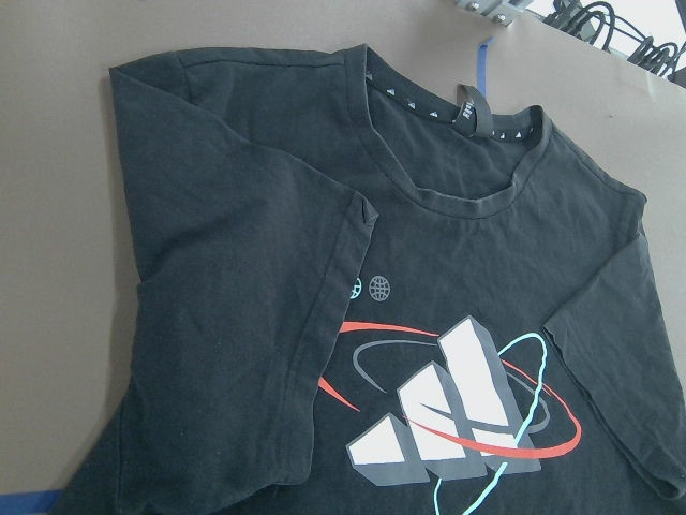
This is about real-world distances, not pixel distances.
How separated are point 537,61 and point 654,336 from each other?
0.927ft

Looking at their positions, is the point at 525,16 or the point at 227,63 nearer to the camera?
the point at 227,63

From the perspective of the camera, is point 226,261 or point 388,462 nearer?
point 226,261

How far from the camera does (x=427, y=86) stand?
40.8 cm

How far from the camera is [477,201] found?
0.397 m

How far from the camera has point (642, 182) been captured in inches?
20.98

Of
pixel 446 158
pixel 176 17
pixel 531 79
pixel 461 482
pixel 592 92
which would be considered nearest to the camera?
pixel 176 17

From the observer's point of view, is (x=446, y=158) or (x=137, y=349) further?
(x=446, y=158)

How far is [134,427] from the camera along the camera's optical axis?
0.827 ft

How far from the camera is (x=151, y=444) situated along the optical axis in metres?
0.251

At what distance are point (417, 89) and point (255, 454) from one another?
0.957ft

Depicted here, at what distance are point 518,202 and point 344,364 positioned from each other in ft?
0.704

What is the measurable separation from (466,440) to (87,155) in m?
0.307

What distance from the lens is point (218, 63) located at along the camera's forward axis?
12.38 inches

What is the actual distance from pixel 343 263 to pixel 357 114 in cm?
11.0

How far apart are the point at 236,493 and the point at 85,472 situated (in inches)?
2.94

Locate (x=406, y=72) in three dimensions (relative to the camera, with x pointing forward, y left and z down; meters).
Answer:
(0.400, -0.051, -0.151)

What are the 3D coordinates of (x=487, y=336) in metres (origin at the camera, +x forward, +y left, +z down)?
(0.384, -0.110, 0.058)

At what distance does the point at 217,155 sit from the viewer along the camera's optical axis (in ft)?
0.990

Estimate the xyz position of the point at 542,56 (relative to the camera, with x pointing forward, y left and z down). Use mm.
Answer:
(489, -196, -201)

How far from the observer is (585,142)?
1.634ft

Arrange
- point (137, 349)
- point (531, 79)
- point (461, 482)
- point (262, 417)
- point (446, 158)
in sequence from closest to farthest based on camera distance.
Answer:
point (137, 349), point (262, 417), point (461, 482), point (446, 158), point (531, 79)

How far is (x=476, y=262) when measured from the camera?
392mm
